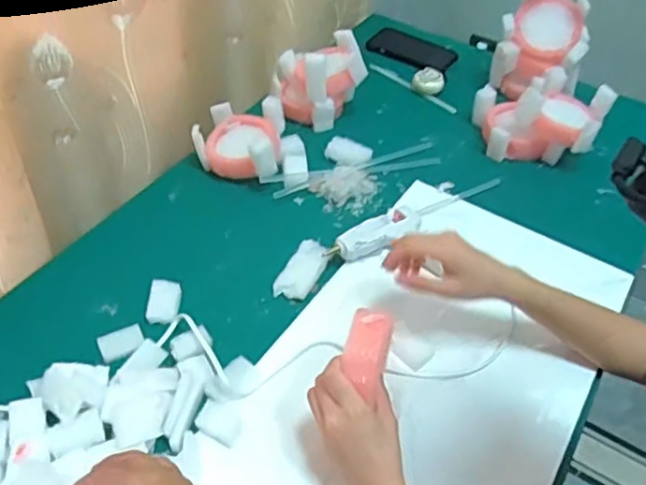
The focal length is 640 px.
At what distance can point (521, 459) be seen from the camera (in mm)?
607

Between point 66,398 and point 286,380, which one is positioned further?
point 286,380

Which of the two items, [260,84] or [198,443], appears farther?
[260,84]

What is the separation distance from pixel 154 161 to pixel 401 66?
18.16 inches

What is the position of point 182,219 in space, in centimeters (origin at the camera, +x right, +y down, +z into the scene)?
(-17.7, -2.9, 80.4)

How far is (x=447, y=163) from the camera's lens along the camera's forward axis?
37.36 inches

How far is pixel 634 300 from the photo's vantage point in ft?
2.526

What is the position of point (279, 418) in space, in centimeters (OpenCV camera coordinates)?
(-4.2, 16.9, 61.8)

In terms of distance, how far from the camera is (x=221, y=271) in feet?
2.476

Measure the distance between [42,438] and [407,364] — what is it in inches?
13.91

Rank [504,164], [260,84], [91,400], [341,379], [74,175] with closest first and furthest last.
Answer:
[341,379] → [91,400] → [74,175] → [504,164] → [260,84]

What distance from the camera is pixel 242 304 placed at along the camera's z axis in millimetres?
724

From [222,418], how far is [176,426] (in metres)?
0.044

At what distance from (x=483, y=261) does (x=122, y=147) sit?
1.731 ft

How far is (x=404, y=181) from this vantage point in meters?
0.899

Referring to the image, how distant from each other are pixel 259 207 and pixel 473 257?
0.317 metres

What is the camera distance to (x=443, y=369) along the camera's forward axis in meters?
0.665

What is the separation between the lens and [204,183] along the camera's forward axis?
0.862m

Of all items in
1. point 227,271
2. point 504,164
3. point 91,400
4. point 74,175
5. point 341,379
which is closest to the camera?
point 341,379

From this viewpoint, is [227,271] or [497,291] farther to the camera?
[227,271]

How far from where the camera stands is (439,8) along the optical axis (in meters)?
1.682

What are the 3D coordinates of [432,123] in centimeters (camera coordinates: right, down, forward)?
(17.3, -18.9, 101.4)

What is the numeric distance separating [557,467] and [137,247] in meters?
0.515
